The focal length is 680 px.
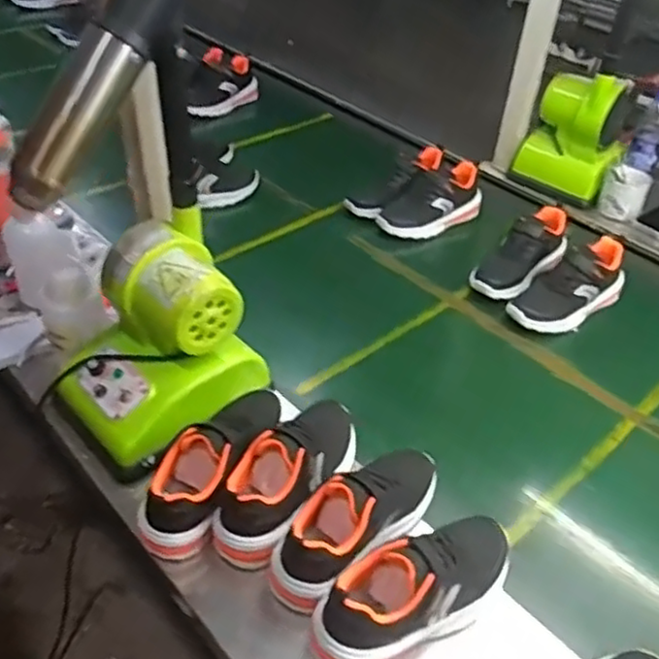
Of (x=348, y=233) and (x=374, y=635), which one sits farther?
(x=348, y=233)

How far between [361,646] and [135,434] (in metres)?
0.364

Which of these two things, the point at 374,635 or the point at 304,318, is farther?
the point at 304,318

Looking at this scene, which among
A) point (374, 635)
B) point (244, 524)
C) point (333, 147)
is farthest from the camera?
point (333, 147)

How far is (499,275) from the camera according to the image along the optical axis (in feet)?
3.875

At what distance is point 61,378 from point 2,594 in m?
0.879

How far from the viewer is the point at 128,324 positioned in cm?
84.2

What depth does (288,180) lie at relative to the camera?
175.2 centimetres

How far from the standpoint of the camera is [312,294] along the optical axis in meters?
1.487

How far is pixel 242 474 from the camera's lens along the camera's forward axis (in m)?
0.761

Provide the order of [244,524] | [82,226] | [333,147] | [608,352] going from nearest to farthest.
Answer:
1. [244,524]
2. [82,226]
3. [608,352]
4. [333,147]

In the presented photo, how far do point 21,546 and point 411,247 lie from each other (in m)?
1.129

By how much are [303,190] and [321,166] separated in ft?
0.259

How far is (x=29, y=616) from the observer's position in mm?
1437

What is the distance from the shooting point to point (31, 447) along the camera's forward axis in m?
1.759

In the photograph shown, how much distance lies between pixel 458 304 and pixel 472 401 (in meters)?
0.409

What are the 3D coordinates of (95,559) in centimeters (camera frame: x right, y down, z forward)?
(-51.5, 50.6, 148.2)

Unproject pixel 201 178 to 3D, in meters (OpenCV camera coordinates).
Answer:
(-0.251, -0.296, 1.327)

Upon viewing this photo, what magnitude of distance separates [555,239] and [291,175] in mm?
761

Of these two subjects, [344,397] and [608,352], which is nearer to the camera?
[608,352]

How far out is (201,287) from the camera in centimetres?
79.0

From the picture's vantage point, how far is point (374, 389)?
155.6 centimetres

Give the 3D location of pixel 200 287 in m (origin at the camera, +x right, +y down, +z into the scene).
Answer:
(-0.150, -0.049, 0.789)
